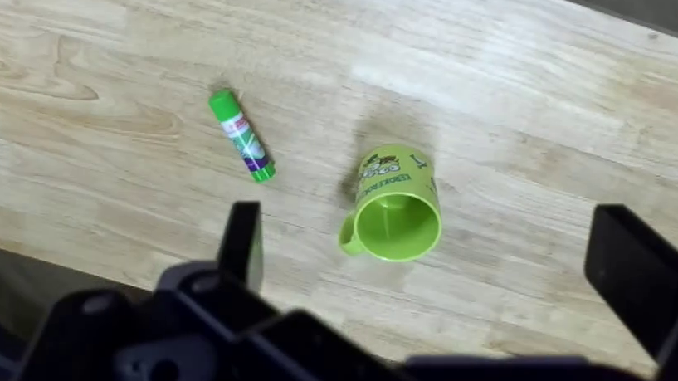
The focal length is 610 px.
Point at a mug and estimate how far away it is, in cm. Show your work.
Location: (390, 229)
Endpoints: (382, 259), (415, 148)
Apparent span = √((415 - 382)² + (259 - 148)²) = 116 px
Actual span ≈ 12.0 cm
Distance = focal length × actual span / apparent span = 610 × 12.0 / 116 = 63.1 cm
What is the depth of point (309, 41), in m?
0.606
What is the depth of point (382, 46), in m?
0.601
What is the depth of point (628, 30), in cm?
57.2
